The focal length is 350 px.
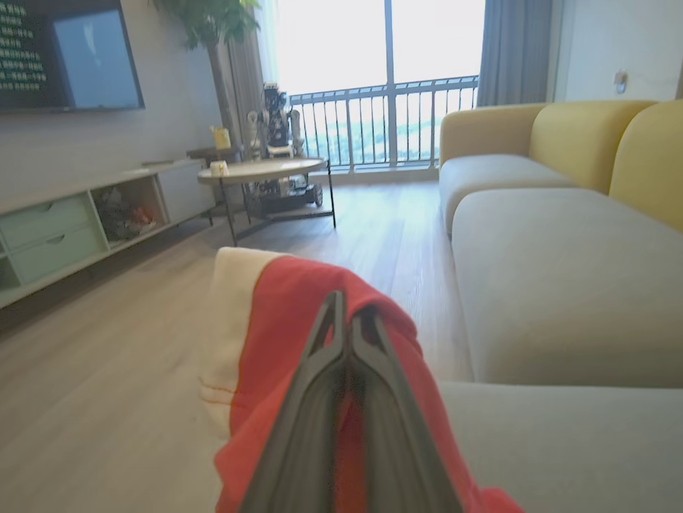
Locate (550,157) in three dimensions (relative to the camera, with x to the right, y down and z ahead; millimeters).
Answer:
(1165, -552, 1916)

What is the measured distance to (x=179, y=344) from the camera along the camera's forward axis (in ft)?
4.304

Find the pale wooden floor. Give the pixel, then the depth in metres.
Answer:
(67,399), 1.091 metres

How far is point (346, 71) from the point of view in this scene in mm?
3381

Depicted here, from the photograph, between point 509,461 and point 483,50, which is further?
point 483,50

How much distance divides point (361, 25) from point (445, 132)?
1.560 metres

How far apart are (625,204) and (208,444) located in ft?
5.076

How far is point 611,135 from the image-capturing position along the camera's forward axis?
1.335 m

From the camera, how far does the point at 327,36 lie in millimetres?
3309

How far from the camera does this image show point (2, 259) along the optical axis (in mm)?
1409

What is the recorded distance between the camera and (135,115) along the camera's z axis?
231.5 cm

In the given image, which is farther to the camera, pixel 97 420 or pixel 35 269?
pixel 35 269

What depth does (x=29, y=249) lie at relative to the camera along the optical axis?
148.1cm

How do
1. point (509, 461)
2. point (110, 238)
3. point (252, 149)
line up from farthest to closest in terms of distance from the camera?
point (252, 149) → point (110, 238) → point (509, 461)

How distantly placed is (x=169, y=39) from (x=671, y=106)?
3092mm

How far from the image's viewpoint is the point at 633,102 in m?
1.316

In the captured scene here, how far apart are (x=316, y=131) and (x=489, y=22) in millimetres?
1831

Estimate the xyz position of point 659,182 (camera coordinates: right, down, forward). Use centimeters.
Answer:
(98.4, -22.7, 103.7)
